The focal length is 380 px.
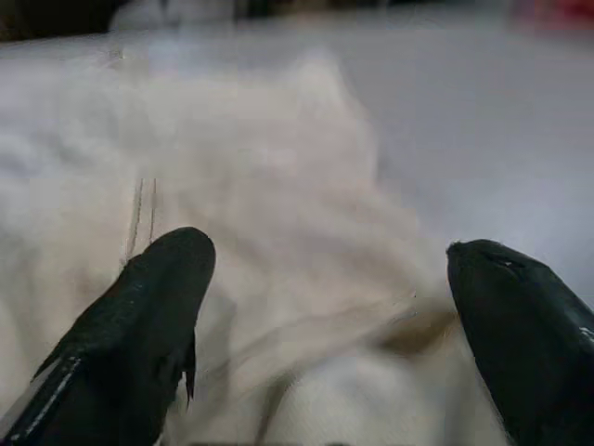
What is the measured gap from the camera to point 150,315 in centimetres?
6.6

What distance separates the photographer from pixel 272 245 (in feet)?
0.493

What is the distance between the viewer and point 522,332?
70 millimetres

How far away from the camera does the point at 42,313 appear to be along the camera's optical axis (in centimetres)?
11.9

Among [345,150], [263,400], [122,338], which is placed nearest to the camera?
[122,338]

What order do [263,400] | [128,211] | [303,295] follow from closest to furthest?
[263,400] → [303,295] → [128,211]

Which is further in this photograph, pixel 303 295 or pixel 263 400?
pixel 303 295

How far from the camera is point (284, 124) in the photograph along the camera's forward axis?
0.237m

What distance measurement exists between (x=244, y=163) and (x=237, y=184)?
0.062ft

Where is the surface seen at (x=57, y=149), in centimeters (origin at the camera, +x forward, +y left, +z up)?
(19.0, 12.1, 3.8)

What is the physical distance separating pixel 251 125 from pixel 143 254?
16.1cm

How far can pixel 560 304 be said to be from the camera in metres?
0.066

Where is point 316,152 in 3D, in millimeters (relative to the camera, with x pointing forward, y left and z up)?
(215, -10, 40)

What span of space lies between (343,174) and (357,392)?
0.126m

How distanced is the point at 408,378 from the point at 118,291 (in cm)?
7.5

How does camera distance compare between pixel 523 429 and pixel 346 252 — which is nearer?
pixel 523 429

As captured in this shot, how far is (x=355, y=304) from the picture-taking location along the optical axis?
0.127 m

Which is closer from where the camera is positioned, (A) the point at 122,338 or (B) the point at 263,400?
(A) the point at 122,338

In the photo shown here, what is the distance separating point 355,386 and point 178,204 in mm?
111

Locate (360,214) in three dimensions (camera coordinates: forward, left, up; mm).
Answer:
(173, -28, 5)

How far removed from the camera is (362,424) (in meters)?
0.089

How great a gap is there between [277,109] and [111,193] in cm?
12.5

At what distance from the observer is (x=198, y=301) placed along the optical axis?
0.091 m
